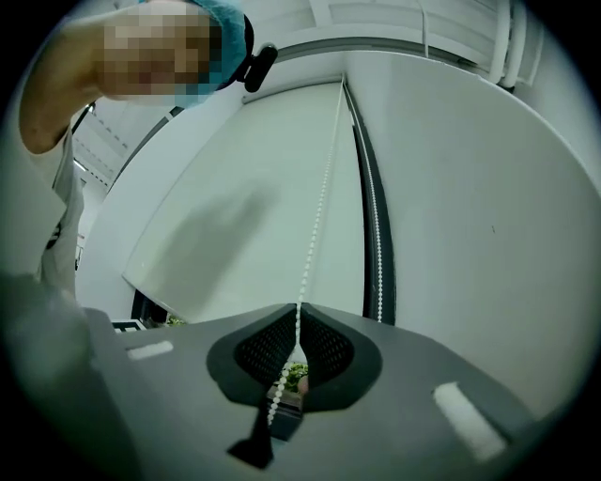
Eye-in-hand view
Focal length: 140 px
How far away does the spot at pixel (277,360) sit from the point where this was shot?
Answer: About 0.075 m.
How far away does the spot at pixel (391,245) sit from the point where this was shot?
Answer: About 0.217 m.
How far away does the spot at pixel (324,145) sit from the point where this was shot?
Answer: About 0.388 m.
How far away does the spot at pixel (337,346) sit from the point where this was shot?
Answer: About 0.062 m.
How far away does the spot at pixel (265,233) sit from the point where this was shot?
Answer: About 0.300 m.
